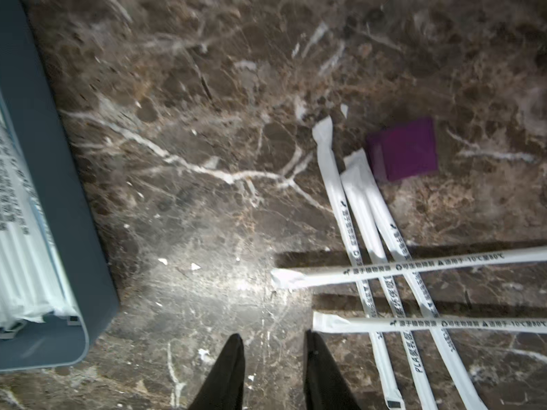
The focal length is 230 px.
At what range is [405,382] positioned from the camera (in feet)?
0.65

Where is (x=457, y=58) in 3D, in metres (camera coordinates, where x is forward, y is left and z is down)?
(0.152, -0.120, -0.089)

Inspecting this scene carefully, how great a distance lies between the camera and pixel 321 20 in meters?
0.15

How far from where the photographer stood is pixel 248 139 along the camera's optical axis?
173mm

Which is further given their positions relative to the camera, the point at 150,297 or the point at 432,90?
the point at 150,297

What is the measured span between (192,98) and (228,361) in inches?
6.35

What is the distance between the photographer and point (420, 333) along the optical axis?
19.0 cm

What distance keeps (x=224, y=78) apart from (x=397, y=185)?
145 millimetres

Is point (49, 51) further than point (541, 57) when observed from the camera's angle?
Yes

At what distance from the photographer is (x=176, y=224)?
19.0cm

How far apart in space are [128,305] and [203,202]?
0.396 ft

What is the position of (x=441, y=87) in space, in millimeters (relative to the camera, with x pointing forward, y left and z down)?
(156, -112, -73)

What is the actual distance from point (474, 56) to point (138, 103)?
234 millimetres

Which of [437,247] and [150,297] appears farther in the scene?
[150,297]

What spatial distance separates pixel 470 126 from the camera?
0.16 meters

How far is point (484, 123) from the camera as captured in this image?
15.7 cm

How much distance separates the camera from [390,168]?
0.14 meters
